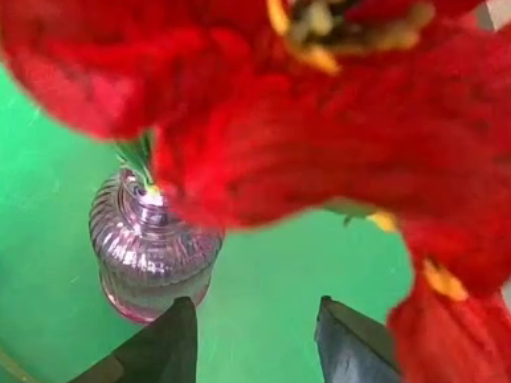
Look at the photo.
Q1. What is the depth gap between the gripper fingertips and the ribbed pink vase located at (156, 252), along the approach direction only? [centimeters]
A1. 6.5 cm.

Q2. Which side of the fingers is the ribbed pink vase located at (156, 252) on, and how far over? [centimeters]
A2. 3.6 cm left.

